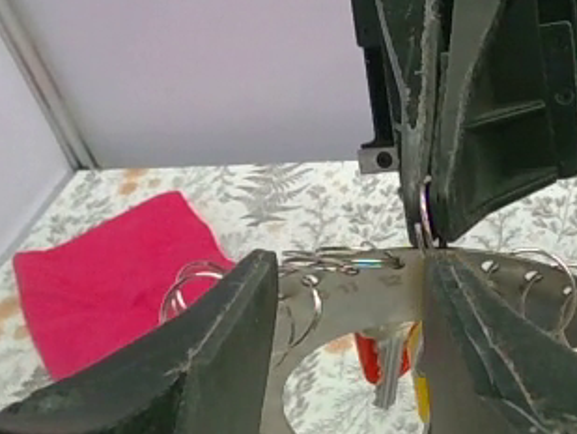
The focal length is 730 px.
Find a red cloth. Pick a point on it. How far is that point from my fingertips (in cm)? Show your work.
Where the fingertips would meet: at (344, 269), depth ≈ 14.9 cm
Red cloth: at (90, 290), depth ≈ 79.6 cm
Forward = object depth − fingertip depth = 79.6 − 14.9 = 64.7 cm
Right of the fingertips ≈ -29.6 cm
Down from the fingertips ≈ 10.5 cm
Straight-line distance = √(forward² + right² + down²) = √(64.7² + (-29.6)² + 10.5²) = 71.9 cm
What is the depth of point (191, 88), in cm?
97.1
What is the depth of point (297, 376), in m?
0.668
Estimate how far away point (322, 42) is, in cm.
88.2
